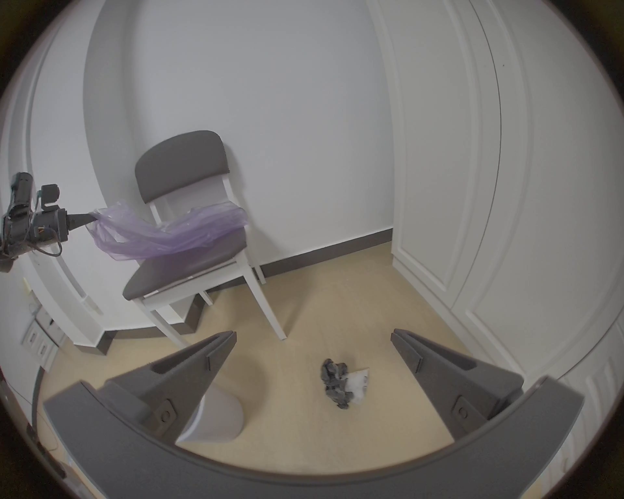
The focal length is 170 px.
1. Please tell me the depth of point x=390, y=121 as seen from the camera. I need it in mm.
650 millimeters
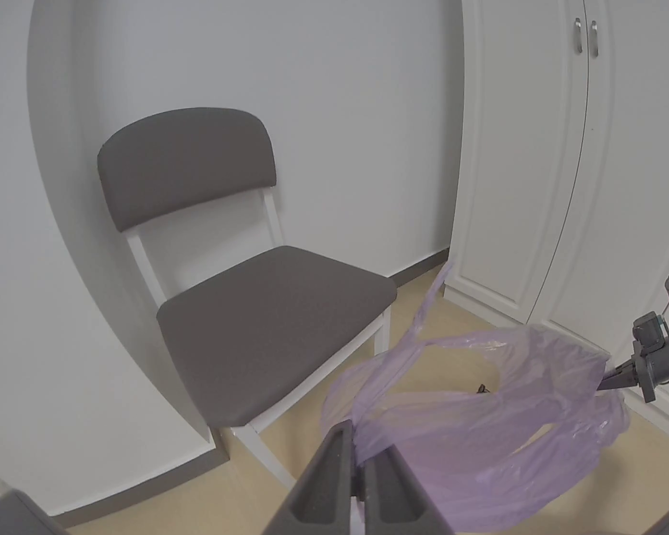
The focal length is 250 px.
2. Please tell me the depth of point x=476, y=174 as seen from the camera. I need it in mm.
775 millimeters
